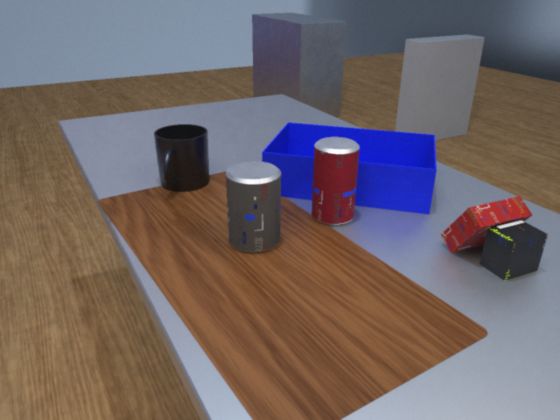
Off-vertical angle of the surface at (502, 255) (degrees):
0
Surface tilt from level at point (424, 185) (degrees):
90
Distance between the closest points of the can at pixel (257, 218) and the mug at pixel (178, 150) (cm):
15.6
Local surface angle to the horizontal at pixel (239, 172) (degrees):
1
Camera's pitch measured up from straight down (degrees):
63
